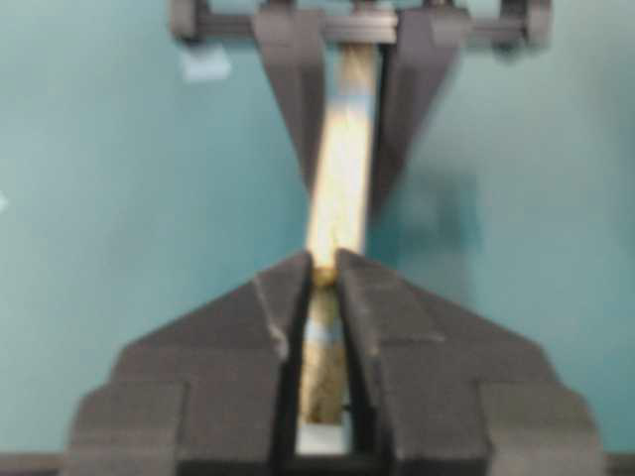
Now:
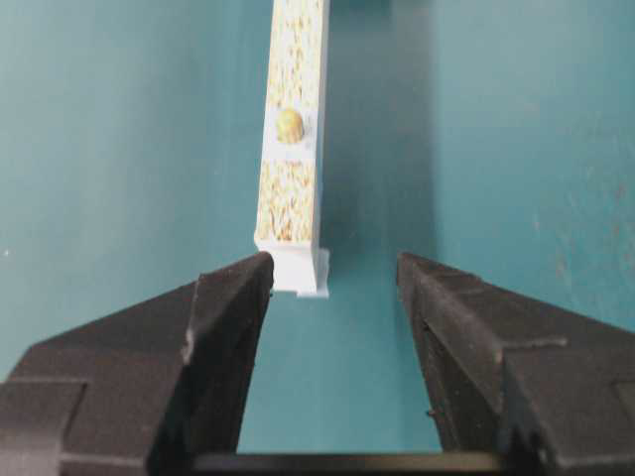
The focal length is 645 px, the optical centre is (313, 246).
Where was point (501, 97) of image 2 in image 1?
[565, 243]
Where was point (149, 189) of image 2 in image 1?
hidden
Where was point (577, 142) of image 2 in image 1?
out of view
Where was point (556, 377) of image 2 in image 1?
on the gripper
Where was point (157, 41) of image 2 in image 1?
[208, 190]
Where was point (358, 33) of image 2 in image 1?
[409, 183]
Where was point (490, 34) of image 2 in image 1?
[548, 185]
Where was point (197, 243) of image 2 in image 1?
hidden
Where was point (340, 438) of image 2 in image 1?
out of view
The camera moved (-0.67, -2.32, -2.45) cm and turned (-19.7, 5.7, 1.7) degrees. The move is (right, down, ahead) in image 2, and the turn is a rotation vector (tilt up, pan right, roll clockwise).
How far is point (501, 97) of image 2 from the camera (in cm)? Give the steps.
Match in image 1: (565, 243)
Lens distortion: small
Without the rotation = (565, 243) rotated by (19.7, -5.7, -1.7) degrees = (503, 9)
Shift in y = 9 − 97 = -88 px
Pixels from centre = 9 − 246 = -237 px
Depth = (focal length × move down − pixels from centre × move ahead) ÷ shift = (645 × (-2.32) − (-237) × (-2.45)) ÷ (-88) = (-1496.4 − 580.65) ÷ (-88) = -2077.05 ÷ (-88) = 23.6 cm
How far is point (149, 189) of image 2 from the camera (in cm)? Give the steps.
Match in image 1: hidden, so can't triangulate
Depth ≈ 22.5 cm
